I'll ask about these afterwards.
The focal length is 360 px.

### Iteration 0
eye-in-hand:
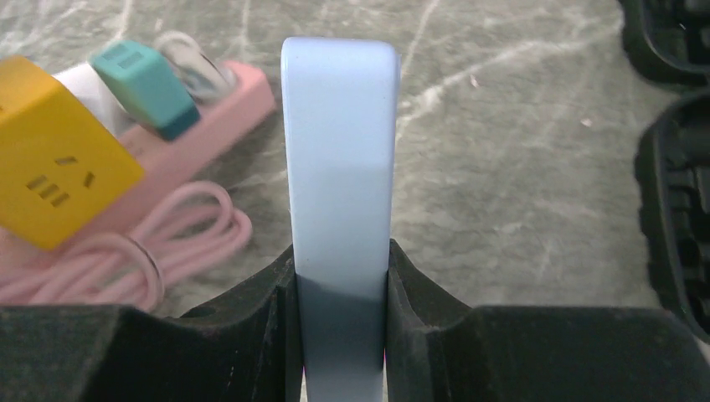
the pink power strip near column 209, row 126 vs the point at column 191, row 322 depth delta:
16 cm
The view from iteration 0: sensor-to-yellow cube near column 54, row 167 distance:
16 cm
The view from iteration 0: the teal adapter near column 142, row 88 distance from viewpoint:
19 cm

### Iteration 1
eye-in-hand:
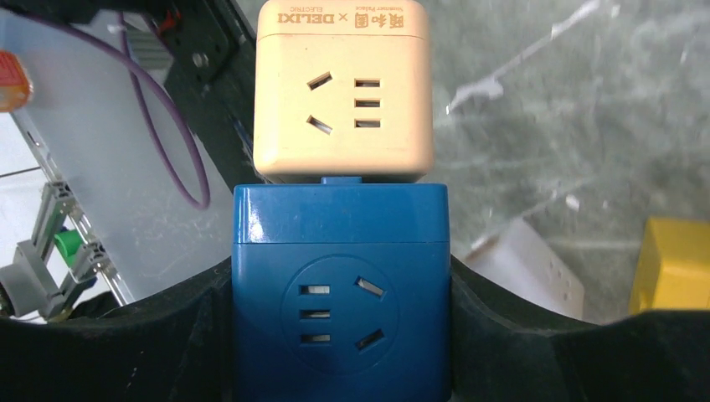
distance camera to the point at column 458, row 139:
23 cm
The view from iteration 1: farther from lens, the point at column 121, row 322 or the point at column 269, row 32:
the point at column 269, row 32
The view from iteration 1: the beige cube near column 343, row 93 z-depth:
10 cm
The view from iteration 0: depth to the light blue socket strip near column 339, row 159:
9 cm
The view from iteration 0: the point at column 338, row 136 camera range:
9 cm
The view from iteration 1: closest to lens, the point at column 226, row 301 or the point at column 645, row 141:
the point at column 226, row 301
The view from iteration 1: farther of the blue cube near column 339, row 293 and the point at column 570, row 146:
the point at column 570, row 146
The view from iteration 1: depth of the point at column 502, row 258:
18 cm
